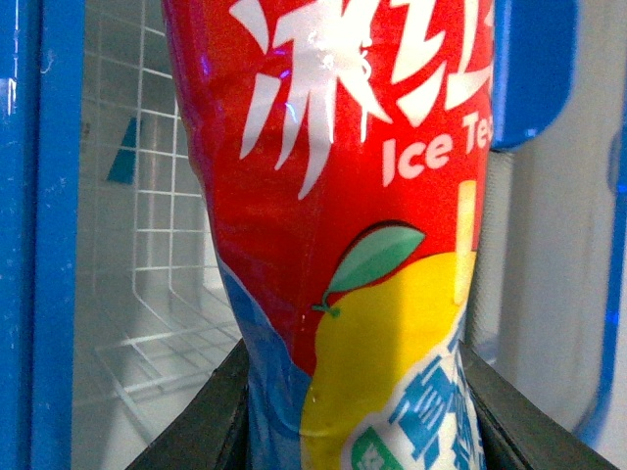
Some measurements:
Tell me which of the spot at [353, 302] and the spot at [25, 109] sits nearer to the lens.
A. the spot at [353, 302]
B. the spot at [25, 109]
Answer:
A. the spot at [353, 302]
How far away from the viewer does the spot at [178, 436] sit?
A. 6.3 cm
B. 12.8 cm
Answer:
A. 6.3 cm
Depth comparison between the spot at [63, 441] and the spot at [366, 254]: which is farther?
A. the spot at [366, 254]
B. the spot at [63, 441]
Answer:
B. the spot at [63, 441]
How far from the camera would you say the spot at [6, 373] is?
A. 11.8 cm
B. 21.2 cm
Answer:
A. 11.8 cm
